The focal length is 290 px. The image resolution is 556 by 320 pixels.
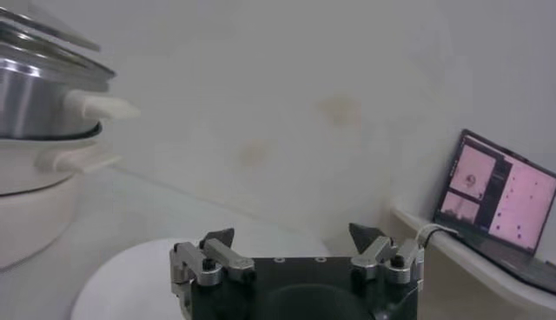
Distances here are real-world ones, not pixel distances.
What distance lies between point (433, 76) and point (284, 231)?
1.710 ft

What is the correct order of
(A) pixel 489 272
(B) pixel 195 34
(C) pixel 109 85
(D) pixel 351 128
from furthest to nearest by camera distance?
(D) pixel 351 128 → (B) pixel 195 34 → (A) pixel 489 272 → (C) pixel 109 85

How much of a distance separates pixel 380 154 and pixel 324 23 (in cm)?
33.4

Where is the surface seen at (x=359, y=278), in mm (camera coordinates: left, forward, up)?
(-42, 150, -60)

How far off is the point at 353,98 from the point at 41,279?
63.2 centimetres

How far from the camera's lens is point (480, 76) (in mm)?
713

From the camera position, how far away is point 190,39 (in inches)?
23.91

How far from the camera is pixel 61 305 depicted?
28.0 cm

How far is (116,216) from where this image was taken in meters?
0.463

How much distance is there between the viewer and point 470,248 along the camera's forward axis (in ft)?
1.929

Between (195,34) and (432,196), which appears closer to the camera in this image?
(195,34)

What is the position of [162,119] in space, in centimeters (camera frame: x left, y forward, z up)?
(25.8, 62.3, 10.0)

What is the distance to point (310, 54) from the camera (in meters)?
0.643

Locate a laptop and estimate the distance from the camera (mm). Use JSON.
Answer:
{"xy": [499, 196], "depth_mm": 759}

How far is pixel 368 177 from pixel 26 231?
0.647m

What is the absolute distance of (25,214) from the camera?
27.4 cm

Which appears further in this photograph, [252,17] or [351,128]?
[351,128]

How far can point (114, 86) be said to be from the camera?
23.61 inches
